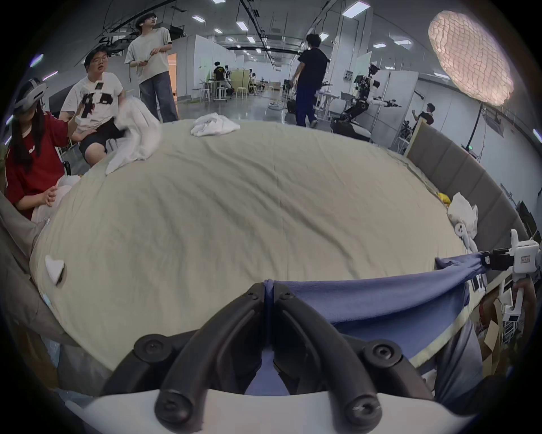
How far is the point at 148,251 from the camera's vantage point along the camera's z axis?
0.234 metres

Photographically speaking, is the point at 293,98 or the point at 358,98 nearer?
the point at 358,98

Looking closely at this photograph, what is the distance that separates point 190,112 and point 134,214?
4.349 m

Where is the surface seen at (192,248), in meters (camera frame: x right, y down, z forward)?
(-0.138, 0.053, 0.254)

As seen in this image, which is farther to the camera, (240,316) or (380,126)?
(380,126)

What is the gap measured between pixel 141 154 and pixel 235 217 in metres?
0.515

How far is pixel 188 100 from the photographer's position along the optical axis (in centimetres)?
438.1

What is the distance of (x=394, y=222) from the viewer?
1.237 ft

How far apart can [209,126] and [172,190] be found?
17.59 inches

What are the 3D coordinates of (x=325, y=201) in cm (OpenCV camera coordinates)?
(13.7, -4.2, 38.9)

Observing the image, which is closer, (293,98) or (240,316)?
(240,316)

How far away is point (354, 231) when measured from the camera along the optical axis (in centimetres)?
33.2

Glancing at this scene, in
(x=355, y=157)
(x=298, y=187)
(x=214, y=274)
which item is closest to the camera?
(x=214, y=274)

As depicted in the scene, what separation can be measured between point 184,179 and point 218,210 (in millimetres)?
160

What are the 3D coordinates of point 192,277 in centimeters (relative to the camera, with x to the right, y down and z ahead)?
(-12.5, 9.3, 22.1)

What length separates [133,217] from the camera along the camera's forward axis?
10.85 inches

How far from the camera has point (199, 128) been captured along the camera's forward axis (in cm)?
62.1

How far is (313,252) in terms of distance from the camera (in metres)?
0.282

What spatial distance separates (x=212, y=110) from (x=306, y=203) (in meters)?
4.250

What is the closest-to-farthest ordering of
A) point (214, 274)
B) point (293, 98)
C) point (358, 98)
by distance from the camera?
1. point (214, 274)
2. point (358, 98)
3. point (293, 98)

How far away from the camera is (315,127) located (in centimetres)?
272.9

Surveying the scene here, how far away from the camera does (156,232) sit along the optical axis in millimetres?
263

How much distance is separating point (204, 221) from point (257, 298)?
0.809 feet
